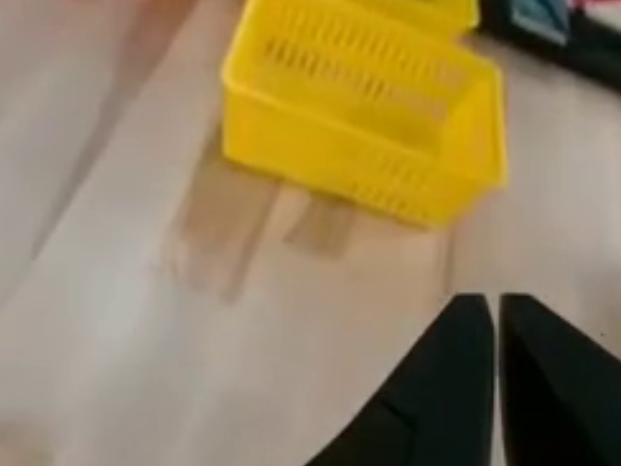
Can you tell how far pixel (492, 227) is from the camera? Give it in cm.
47.4 cm.
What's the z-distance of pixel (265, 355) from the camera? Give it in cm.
36.9 cm.
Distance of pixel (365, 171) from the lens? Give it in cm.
42.4 cm.
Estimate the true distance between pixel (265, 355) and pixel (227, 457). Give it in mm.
51 mm.
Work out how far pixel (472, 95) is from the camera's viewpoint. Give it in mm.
488 mm.
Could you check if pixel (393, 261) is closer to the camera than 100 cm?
Yes.
